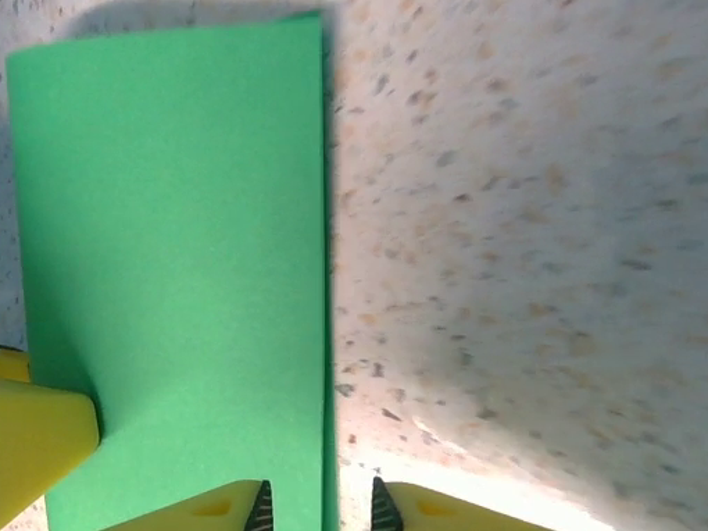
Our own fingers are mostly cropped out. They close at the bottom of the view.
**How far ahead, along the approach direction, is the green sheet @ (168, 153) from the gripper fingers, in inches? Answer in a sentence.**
Looking down the gripper's axis, the fingertips are behind the green sheet @ (168, 153) by 2.4 inches.

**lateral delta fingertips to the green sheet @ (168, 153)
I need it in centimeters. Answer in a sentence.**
Centering the tool tip on the green sheet @ (168, 153) calls for a sideways translation of 3.6 centimeters to the left.

